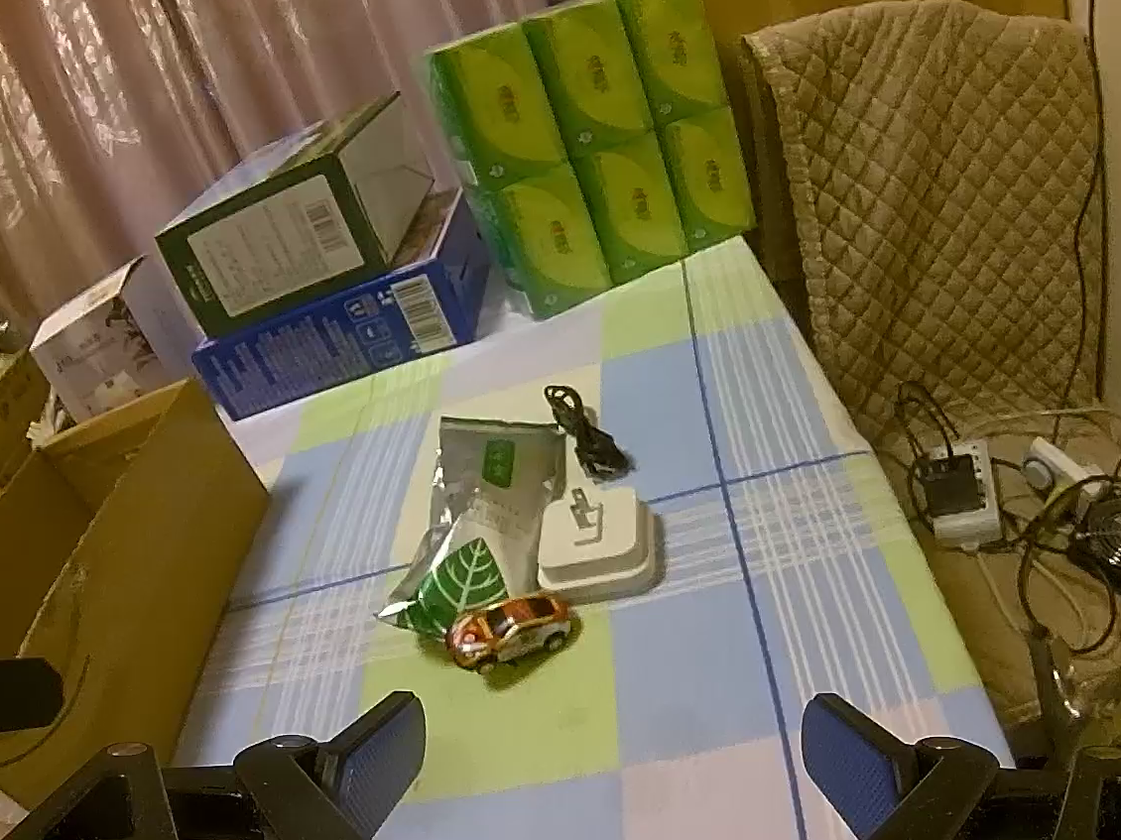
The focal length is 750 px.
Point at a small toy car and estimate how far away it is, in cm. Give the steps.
Location: (513, 626)
Endpoints: (446, 648), (572, 612)
Span in pixels = sqrt((572 - 446)^2 + (648 - 612)^2) = 131 px
True span: about 6.8 cm
Depth = focal length * true span / span in pixels = 750 * 6.8 / 131 = 38.9 cm
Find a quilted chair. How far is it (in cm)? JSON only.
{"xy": [925, 199], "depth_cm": 69.7}
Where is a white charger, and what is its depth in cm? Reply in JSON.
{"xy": [599, 546], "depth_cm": 39.6}
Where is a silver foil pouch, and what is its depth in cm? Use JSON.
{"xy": [483, 527], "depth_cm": 41.7}
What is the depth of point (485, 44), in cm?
49.8
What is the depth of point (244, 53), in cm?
122.6
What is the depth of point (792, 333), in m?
0.540
